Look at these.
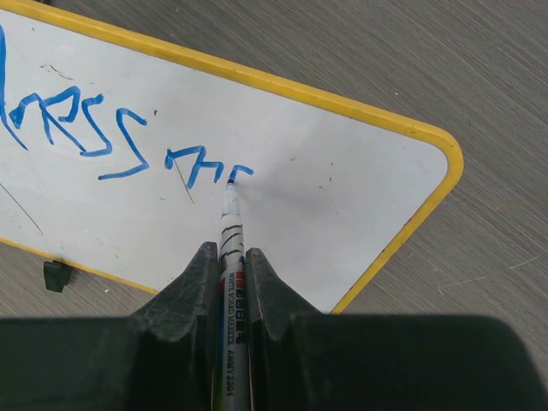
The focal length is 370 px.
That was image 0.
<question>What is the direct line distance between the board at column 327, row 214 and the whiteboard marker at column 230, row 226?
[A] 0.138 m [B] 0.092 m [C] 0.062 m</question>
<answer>C</answer>
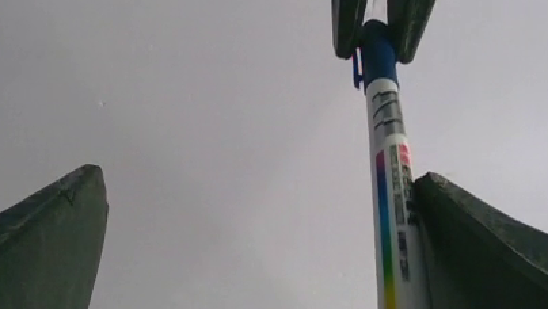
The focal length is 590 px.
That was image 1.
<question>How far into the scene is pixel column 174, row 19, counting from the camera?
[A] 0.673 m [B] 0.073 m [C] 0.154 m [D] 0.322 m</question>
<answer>A</answer>
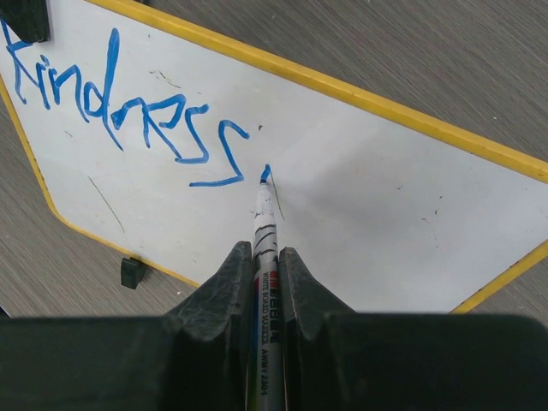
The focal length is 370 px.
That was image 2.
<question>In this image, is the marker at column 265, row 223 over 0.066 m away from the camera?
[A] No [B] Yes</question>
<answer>B</answer>
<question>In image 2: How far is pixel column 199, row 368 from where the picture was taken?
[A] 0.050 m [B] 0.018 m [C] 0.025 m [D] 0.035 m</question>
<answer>A</answer>
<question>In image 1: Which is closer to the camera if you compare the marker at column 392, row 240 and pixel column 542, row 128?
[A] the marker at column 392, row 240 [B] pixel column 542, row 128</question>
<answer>A</answer>
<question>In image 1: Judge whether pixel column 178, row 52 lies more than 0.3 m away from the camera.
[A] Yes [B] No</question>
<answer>A</answer>
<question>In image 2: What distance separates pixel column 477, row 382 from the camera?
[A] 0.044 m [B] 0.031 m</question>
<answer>B</answer>
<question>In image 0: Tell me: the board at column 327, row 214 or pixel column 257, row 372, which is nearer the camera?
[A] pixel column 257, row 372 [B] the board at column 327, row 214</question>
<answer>A</answer>
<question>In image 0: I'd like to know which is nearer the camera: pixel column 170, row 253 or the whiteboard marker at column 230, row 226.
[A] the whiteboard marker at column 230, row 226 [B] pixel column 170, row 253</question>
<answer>A</answer>
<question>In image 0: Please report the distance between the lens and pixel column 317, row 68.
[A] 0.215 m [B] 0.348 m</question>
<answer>B</answer>
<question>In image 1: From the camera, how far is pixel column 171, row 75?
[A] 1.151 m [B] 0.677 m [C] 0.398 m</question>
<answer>B</answer>
